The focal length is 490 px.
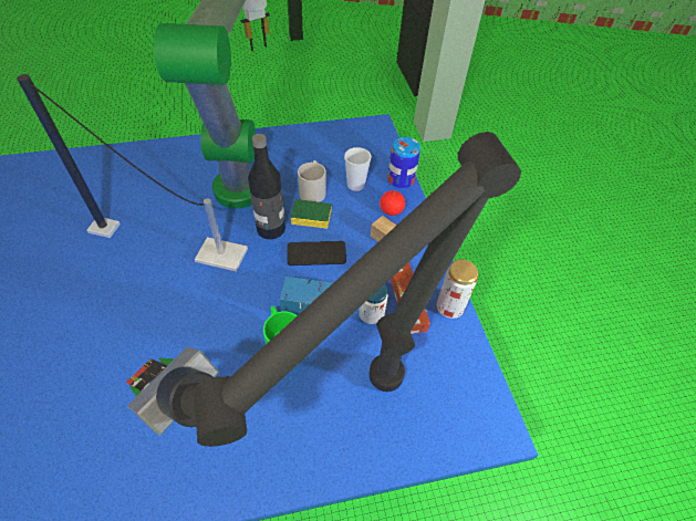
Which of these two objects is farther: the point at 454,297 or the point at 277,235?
the point at 277,235

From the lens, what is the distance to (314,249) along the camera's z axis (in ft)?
4.08

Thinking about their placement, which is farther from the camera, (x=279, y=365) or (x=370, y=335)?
(x=370, y=335)

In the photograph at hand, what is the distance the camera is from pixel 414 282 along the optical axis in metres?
0.77

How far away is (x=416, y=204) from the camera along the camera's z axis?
136.5cm

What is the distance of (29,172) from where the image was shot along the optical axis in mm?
1391

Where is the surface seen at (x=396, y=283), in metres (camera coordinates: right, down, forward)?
(0.115, 0.054, 1.149)

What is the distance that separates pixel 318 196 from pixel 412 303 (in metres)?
0.62

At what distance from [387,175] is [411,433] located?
2.392 feet

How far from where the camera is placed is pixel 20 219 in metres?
1.28

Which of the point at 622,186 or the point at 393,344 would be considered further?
the point at 622,186

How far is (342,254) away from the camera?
123.6cm

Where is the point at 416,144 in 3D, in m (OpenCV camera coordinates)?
(0.187, -0.317, 1.323)

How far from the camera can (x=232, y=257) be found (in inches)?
47.67

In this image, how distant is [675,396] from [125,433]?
1720mm

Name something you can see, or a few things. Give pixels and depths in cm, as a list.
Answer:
- bottle [266, 193]: 113.4 cm
- sponge [311, 214]: 128.3 cm
- cup [356, 170]: 131.7 cm
- jar [457, 288]: 104.3 cm

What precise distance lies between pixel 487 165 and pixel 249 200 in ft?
2.84

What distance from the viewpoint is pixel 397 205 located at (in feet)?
4.23
